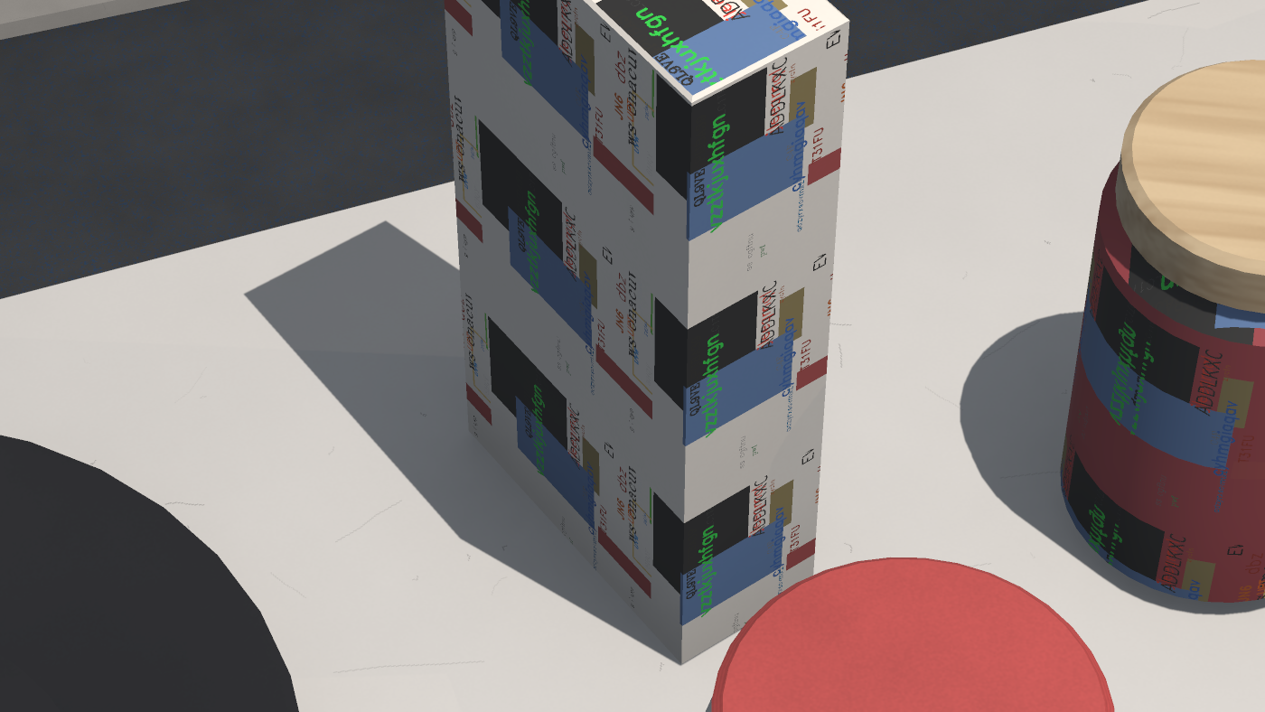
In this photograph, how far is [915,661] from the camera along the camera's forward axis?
625 millimetres

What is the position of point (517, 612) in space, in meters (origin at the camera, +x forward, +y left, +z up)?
(0.760, 0.026, -0.057)

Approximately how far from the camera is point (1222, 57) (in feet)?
2.874

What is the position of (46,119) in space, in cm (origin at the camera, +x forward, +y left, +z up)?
(213.3, 36.6, 14.8)

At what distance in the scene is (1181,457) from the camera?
0.722 metres

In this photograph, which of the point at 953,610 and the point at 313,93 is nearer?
the point at 953,610

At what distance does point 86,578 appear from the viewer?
2.466 ft

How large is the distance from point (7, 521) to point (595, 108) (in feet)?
0.623

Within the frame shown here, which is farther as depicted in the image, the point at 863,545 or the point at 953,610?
the point at 863,545

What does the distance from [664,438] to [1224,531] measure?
0.128 metres

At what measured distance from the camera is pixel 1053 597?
2.502 ft

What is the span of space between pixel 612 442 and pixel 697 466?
0.097ft

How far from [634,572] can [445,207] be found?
0.440 feet

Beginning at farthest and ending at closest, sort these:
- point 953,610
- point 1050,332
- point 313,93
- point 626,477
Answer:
point 313,93
point 1050,332
point 626,477
point 953,610

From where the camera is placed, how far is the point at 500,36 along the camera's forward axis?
676 mm

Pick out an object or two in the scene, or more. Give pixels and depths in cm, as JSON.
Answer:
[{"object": "box", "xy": [653, 283], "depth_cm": 66.9}]

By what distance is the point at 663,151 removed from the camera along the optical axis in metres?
0.638

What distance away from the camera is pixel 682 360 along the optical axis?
2.213ft
